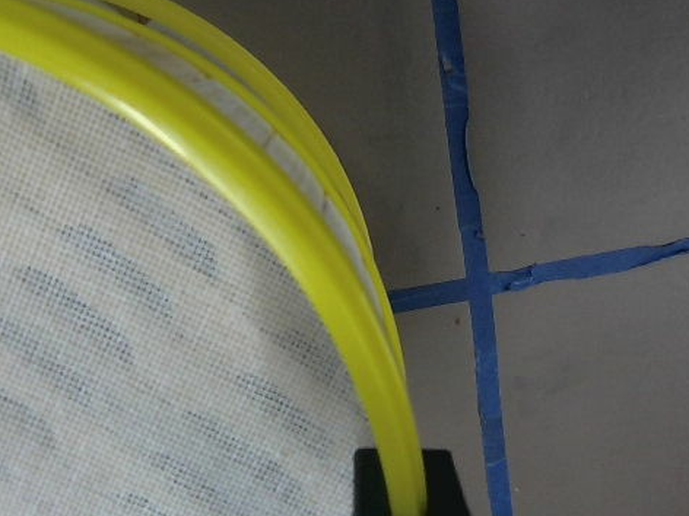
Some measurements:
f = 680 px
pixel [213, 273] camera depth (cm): 15
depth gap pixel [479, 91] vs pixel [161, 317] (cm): 12
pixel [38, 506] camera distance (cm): 17
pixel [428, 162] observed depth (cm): 28
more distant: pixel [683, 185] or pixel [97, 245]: pixel [683, 185]
